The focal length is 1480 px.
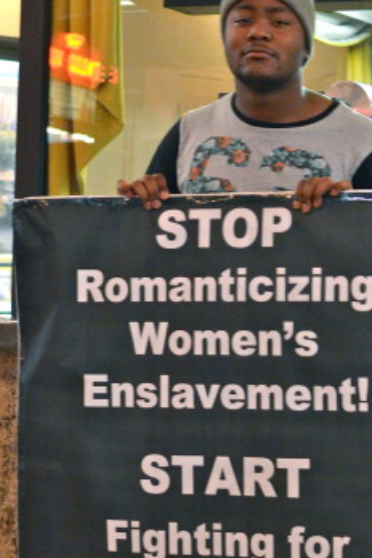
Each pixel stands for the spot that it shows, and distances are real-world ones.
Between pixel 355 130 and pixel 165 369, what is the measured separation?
0.68 meters

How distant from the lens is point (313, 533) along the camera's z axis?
2.68m

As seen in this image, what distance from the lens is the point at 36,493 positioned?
2868 millimetres

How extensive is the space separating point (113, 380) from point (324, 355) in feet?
1.36

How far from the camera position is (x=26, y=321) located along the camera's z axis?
9.53 ft

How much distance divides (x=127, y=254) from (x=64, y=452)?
403mm

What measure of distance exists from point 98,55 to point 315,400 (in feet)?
6.28

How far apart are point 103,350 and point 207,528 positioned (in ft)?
1.30

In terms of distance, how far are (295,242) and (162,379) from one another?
0.36 m

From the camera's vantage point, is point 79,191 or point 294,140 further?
point 79,191

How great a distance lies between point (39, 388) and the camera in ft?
9.47

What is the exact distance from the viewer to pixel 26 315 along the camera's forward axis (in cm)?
290

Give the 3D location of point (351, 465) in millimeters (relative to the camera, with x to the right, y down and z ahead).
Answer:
(303, 340, 2683)

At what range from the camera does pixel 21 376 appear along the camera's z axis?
2.91m

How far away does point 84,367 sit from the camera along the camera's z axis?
9.34 ft

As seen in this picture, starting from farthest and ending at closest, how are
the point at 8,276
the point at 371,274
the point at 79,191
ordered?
the point at 8,276 > the point at 79,191 > the point at 371,274

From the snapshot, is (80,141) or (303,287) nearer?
(303,287)

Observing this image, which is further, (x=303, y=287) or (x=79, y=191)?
(x=79, y=191)

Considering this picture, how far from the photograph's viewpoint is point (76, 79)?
427 cm

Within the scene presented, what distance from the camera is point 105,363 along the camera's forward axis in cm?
283

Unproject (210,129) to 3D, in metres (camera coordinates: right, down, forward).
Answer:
(0.05, -0.32, 3.17)

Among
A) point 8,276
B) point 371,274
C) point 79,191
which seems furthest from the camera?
point 8,276

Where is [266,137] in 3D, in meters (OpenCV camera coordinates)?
(0.17, -0.29, 3.09)
